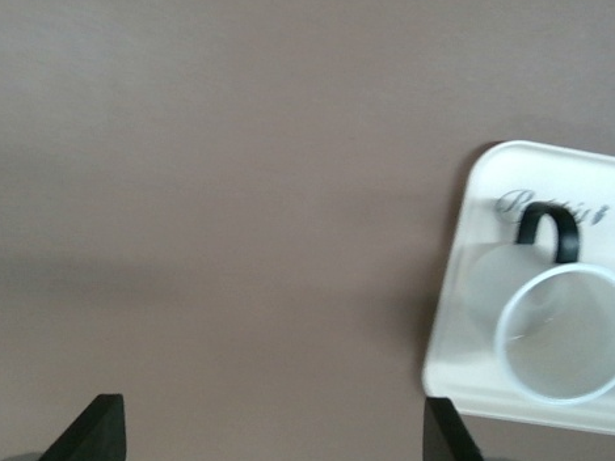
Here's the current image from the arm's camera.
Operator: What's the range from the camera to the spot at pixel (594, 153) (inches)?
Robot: about 14.9 in
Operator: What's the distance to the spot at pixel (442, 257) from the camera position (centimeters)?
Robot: about 39.6 cm
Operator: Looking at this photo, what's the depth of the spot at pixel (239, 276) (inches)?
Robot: about 15.5 in
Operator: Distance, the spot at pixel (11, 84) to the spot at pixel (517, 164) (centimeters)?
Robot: about 37.3 cm
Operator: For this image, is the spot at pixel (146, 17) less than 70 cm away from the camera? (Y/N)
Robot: Y
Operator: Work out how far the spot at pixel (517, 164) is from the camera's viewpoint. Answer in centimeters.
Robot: about 37.8 cm
